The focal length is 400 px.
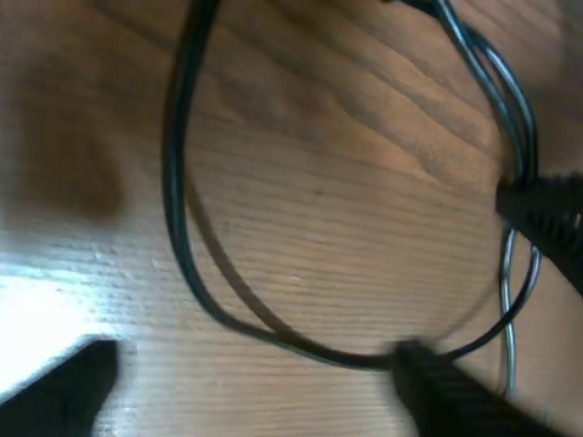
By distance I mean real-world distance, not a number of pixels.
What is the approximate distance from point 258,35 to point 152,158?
0.170ft

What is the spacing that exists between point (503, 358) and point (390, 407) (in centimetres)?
9.0

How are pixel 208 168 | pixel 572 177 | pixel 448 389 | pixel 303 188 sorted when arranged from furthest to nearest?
1. pixel 572 177
2. pixel 303 188
3. pixel 208 168
4. pixel 448 389

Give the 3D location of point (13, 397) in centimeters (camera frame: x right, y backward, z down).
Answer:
(-4.6, -6.1, 3.0)

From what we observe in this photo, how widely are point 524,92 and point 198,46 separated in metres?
0.154

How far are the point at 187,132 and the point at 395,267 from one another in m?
0.114

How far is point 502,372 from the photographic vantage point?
26.1 centimetres

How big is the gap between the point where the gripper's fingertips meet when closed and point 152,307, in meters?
0.057

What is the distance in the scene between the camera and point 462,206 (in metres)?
0.196

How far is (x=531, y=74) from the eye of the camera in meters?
0.192

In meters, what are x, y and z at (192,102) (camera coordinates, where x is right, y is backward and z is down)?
(-0.031, -0.122, -0.037)

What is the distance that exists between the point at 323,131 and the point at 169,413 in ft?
0.409

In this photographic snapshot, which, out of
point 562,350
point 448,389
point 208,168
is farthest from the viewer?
point 562,350

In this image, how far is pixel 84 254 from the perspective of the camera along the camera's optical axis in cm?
11.9

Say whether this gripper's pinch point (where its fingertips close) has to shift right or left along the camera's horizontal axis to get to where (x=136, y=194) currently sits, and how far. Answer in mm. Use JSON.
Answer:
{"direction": "left", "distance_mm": 40}

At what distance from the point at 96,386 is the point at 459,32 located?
17.7cm

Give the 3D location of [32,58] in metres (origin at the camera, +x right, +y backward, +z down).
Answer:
(-0.069, -0.099, -0.043)

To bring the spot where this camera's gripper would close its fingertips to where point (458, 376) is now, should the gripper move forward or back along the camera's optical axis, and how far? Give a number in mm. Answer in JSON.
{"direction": "back", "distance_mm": 19}

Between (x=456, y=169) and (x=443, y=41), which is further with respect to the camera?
(x=456, y=169)

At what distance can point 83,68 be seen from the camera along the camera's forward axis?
0.105 metres

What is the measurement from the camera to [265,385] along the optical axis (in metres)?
0.171

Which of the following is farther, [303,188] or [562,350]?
[562,350]

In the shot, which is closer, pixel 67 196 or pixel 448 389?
pixel 448 389

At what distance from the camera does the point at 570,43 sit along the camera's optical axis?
0.650 feet

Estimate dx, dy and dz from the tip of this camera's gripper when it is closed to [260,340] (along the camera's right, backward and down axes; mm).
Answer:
(-4, -67, 16)

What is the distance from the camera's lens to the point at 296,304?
0.166 meters

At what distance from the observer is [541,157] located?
214 mm
